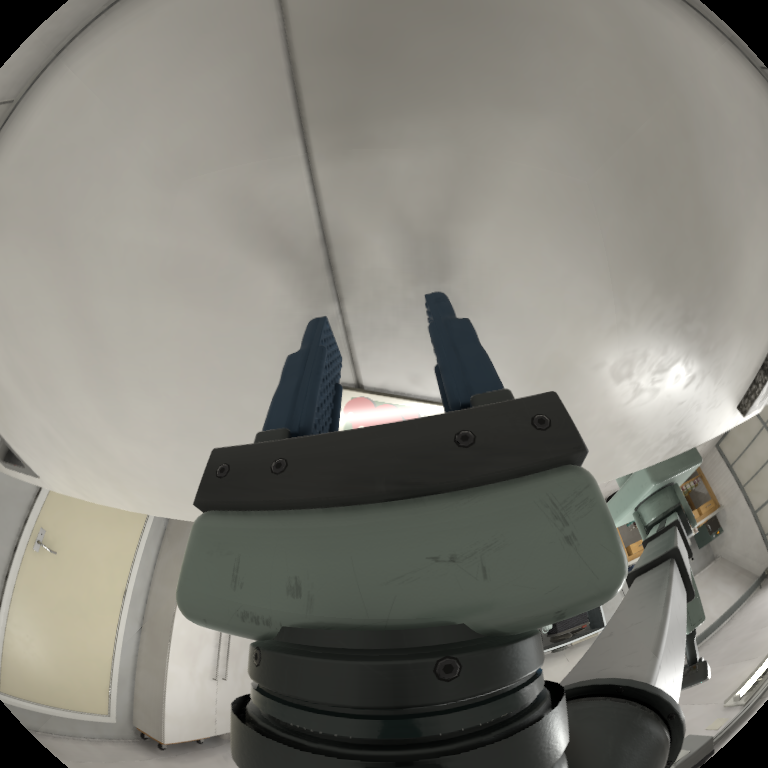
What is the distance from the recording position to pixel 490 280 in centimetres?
15.5

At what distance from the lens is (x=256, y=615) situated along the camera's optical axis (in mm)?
40

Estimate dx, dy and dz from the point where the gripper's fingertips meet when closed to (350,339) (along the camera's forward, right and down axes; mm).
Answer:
(29, -19, 2)

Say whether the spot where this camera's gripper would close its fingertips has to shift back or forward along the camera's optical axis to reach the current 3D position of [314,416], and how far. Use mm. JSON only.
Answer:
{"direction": "back", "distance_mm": 54}

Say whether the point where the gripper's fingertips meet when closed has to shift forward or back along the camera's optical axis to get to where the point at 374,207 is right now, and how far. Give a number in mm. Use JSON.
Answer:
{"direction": "back", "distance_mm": 22}

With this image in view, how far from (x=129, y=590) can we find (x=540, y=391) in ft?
8.393

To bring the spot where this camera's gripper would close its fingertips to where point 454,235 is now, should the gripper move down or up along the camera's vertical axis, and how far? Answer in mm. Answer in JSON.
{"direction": "up", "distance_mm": 48}

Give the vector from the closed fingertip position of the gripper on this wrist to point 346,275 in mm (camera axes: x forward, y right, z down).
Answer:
(1, -18, -29)

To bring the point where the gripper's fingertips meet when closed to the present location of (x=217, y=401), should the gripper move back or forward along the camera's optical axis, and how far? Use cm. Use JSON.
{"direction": "forward", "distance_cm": 5.8}

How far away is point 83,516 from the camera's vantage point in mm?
1048

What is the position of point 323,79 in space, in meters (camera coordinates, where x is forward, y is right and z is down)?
(0.083, -0.027, -0.137)

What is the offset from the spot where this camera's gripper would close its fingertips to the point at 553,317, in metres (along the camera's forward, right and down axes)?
(0.020, 0.112, -0.015)

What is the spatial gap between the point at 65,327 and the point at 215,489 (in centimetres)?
25.7

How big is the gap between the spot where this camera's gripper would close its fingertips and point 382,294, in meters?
0.023

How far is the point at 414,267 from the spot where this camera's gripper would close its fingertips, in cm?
3.8

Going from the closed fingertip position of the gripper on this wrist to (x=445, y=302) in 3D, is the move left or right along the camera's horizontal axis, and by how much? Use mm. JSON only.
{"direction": "right", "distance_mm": 29}

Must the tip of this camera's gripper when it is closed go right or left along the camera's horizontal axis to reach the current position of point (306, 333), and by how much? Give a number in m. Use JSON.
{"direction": "left", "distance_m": 0.034}

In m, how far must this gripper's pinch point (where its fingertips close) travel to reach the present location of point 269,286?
0.067

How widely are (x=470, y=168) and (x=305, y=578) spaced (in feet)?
0.542

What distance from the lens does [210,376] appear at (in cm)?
19.3
